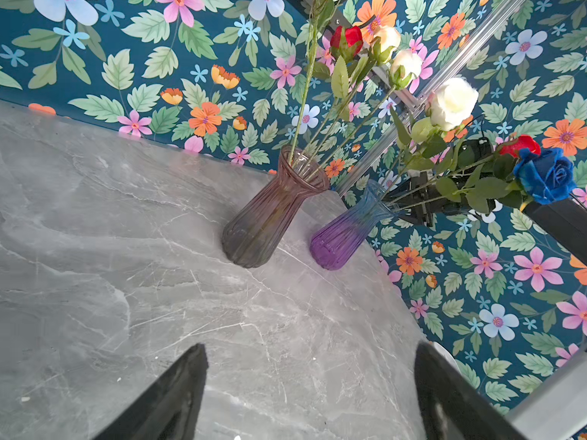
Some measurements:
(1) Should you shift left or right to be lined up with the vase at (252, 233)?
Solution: Left, as far as I can tell.
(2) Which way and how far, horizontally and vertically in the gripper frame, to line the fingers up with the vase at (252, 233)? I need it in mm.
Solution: The gripper should go 110 mm left and 146 mm down.
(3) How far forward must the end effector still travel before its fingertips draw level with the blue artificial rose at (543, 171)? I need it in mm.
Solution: 251 mm.
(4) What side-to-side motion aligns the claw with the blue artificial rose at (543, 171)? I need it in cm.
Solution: Estimate: 29 cm right.
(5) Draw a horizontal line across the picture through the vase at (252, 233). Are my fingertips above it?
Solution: No.
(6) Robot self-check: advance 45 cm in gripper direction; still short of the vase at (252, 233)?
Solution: no
